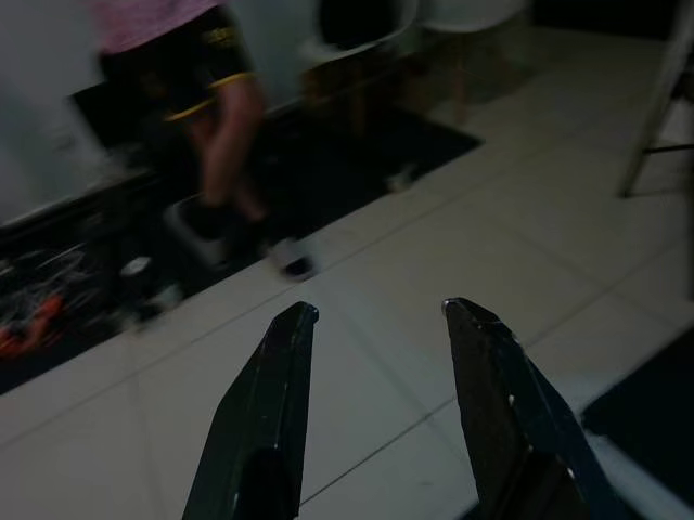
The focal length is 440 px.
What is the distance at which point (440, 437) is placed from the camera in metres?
0.887

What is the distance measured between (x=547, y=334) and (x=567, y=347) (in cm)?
5.0

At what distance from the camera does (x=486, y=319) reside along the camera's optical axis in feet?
0.304

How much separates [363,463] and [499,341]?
0.882 meters

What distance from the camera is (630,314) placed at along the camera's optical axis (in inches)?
38.13

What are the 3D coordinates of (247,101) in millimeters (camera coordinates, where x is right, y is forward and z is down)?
(-245, 1047, -373)

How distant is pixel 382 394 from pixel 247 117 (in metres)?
0.710

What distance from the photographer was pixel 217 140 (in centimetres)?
107.3

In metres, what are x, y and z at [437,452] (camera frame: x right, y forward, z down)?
(0.167, 0.869, 0.378)

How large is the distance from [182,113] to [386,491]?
3.198 feet

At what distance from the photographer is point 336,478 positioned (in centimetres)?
86.8

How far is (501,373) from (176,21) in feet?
3.887

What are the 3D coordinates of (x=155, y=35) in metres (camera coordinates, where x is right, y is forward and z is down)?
(-0.460, 1.037, -0.526)

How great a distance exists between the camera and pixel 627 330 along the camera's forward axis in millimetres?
942

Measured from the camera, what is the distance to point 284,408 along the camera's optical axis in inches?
2.90

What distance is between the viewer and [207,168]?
1.121 m

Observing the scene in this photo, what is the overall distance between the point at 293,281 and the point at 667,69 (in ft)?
3.434

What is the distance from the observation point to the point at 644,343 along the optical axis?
35.99 inches
